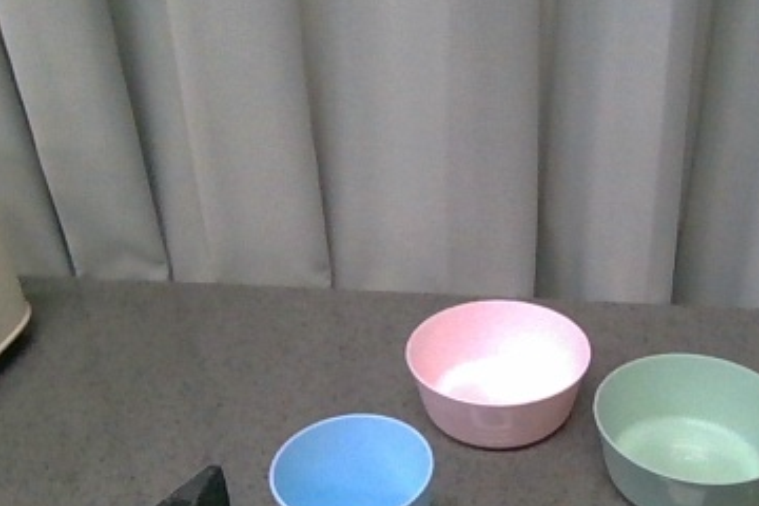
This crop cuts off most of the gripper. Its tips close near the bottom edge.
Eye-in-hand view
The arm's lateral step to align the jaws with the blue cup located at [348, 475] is 8.0 cm to the left.
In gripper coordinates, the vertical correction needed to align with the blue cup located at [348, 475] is 22.4 cm down.
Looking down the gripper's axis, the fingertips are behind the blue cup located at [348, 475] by 25.3 cm.
